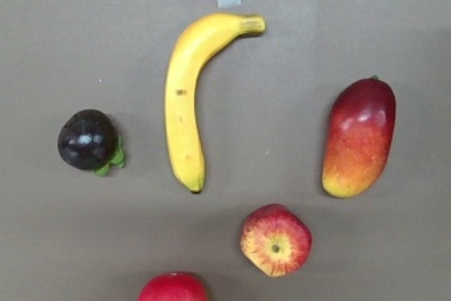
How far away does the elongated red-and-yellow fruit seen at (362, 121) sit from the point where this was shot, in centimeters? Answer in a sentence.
Along the camera's viewing axis, the elongated red-and-yellow fruit seen at (362, 121) is 48.5 centimeters out.
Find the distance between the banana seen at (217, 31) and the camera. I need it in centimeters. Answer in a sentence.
Relative to the camera, the banana seen at (217, 31) sits at a depth of 50.9 centimeters.
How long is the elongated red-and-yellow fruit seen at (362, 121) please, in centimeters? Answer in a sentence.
Measured end to end, the elongated red-and-yellow fruit seen at (362, 121) is approximately 11.6 centimeters.
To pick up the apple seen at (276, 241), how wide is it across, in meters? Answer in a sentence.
The true width of the apple seen at (276, 241) is 0.071 meters.
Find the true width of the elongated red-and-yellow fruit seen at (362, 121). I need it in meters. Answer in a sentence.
The width of the elongated red-and-yellow fruit seen at (362, 121) is 0.061 meters.
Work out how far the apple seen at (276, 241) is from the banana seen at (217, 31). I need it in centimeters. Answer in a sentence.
The real-world distance between the apple seen at (276, 241) and the banana seen at (217, 31) is approximately 21.4 centimeters.
